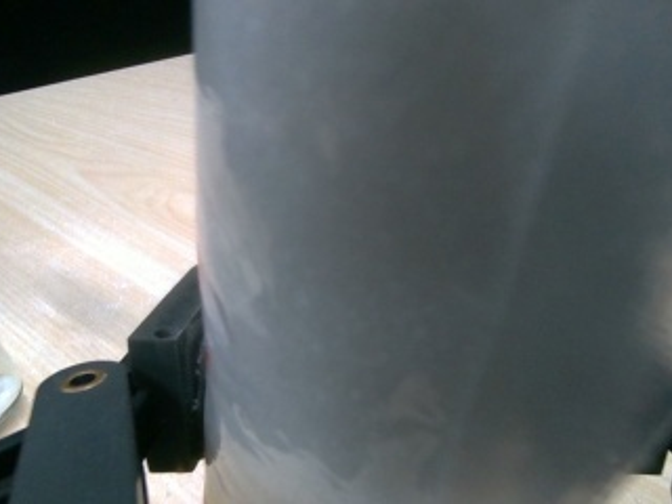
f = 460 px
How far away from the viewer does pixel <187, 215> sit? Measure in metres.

0.264 m

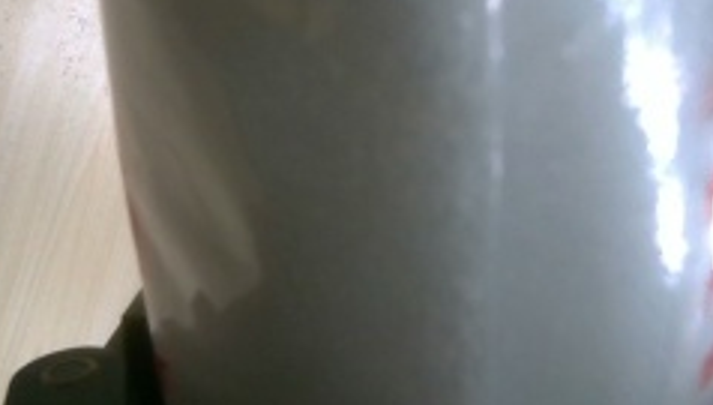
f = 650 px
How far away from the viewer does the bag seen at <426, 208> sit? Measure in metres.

0.056 m

